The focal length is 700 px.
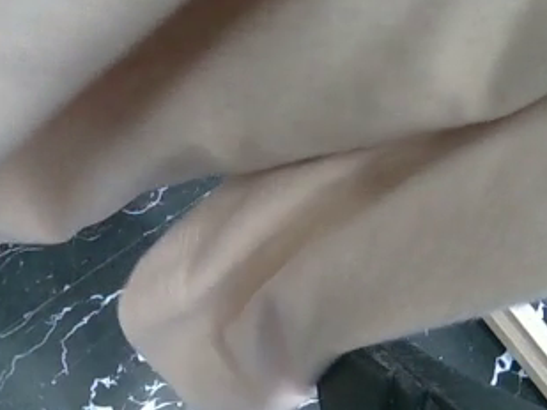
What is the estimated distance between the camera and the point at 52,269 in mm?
428

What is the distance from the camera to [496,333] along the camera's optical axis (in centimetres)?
48.8

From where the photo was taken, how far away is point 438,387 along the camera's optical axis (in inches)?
3.93

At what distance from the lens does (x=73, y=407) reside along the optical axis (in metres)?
0.408

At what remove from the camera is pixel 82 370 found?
1.363 feet

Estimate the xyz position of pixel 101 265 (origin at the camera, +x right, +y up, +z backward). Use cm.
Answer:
(-11.0, -3.9, -43.7)

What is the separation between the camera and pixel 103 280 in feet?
1.427

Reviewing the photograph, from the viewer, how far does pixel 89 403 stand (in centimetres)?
41.1

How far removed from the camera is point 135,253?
44.6 cm

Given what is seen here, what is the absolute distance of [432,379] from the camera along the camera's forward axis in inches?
4.08
